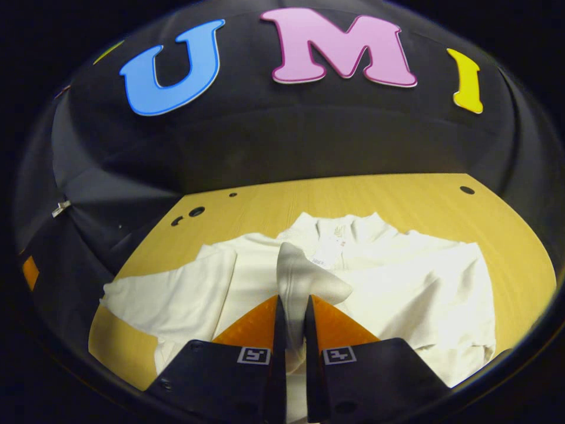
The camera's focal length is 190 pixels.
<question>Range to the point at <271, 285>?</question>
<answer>Approximately 26.0 centimeters</answer>
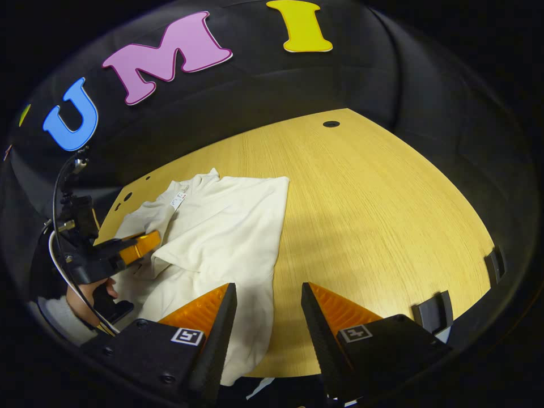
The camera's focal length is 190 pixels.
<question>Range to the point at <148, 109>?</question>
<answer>Approximately 40.9 centimeters</answer>
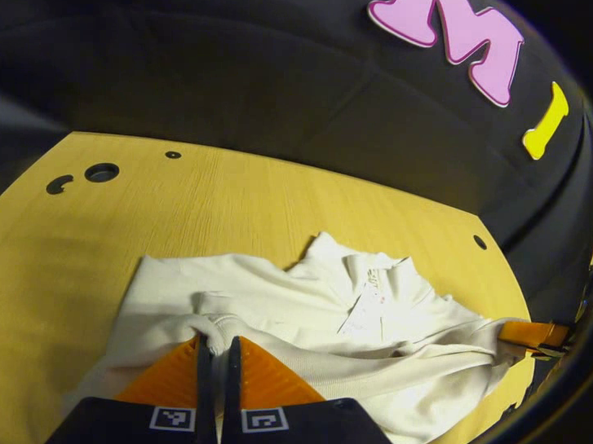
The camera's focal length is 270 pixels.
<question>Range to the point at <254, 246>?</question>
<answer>Approximately 30.3 centimeters</answer>
